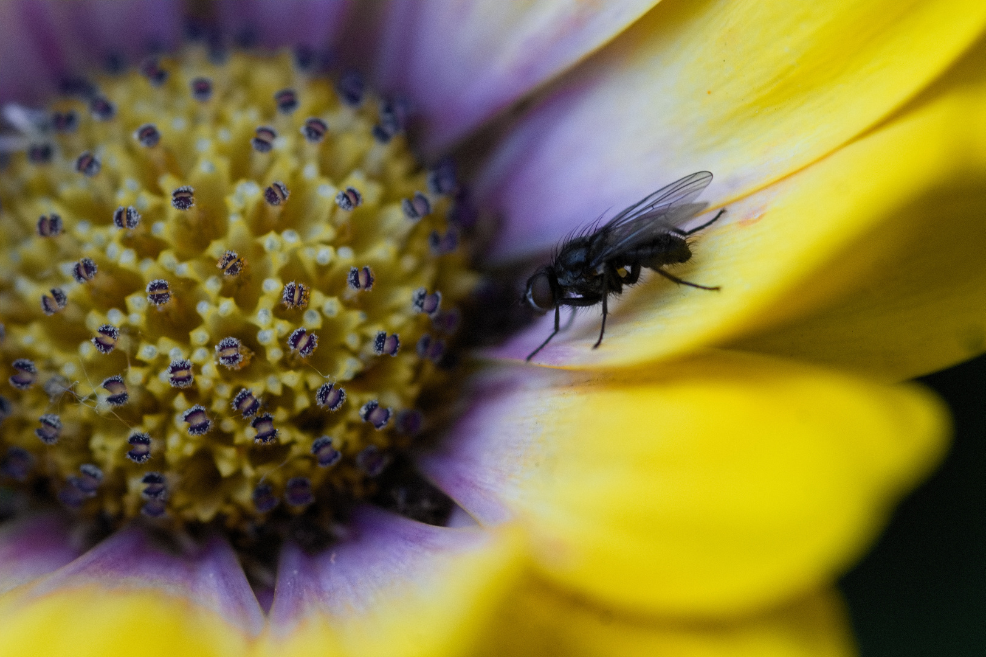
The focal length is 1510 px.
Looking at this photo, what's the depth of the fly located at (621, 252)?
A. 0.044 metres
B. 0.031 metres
A

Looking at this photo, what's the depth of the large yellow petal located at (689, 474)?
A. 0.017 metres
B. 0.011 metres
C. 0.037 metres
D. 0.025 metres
C

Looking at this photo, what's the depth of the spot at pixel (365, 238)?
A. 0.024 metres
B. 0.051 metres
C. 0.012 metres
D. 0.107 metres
B

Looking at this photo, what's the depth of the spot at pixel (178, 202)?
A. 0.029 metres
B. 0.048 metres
B

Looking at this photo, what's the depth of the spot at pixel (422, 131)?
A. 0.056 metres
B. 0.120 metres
A

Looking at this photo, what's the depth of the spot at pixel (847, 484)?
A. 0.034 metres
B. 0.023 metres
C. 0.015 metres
A

